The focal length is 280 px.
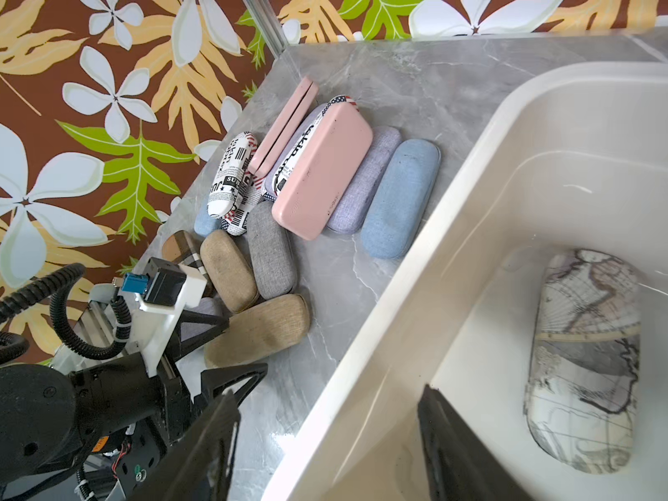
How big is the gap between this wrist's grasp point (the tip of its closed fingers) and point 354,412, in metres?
0.08

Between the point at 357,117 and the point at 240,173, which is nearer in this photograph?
the point at 357,117

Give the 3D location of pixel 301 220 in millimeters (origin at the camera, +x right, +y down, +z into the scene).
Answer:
(-43, -35, 357)

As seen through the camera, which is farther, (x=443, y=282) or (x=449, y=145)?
(x=449, y=145)

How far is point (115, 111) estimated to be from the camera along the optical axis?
1.681 ft

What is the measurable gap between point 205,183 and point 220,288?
0.28 meters

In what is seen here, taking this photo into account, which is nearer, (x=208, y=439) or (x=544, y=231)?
(x=208, y=439)

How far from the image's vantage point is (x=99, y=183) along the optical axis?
0.53 metres

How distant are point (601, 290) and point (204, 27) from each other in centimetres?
77.0

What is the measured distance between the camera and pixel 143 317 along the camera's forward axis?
0.24 meters

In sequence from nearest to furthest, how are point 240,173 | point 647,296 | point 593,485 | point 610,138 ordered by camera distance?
1. point 610,138
2. point 593,485
3. point 647,296
4. point 240,173

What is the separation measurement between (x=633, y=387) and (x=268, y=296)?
34.8cm

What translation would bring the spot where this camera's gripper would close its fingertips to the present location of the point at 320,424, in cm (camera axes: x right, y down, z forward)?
(-0.3, 3.5, 5.3)

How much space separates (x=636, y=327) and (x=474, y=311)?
4.36 inches

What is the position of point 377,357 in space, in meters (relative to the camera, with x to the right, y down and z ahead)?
(0.024, 0.055, 0.159)

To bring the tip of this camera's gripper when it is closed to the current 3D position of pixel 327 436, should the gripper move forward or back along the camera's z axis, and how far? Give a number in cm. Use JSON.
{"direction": "forward", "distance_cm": 5.4}

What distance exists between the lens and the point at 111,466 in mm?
362

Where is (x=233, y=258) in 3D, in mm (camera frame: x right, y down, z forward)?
(-156, 11, 425)

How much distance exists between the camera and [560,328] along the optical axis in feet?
0.77

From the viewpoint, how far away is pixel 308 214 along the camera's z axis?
1.182 ft

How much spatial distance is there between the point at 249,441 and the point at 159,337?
180 millimetres

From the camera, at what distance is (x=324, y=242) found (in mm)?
413

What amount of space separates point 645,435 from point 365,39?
2.227ft

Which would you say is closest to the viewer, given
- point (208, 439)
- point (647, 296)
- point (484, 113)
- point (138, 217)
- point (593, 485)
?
point (208, 439)

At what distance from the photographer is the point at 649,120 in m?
0.17

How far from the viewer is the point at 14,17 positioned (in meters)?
0.39

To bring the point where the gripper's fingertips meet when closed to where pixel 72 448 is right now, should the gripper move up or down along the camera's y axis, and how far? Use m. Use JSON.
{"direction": "down", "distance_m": 0.084}
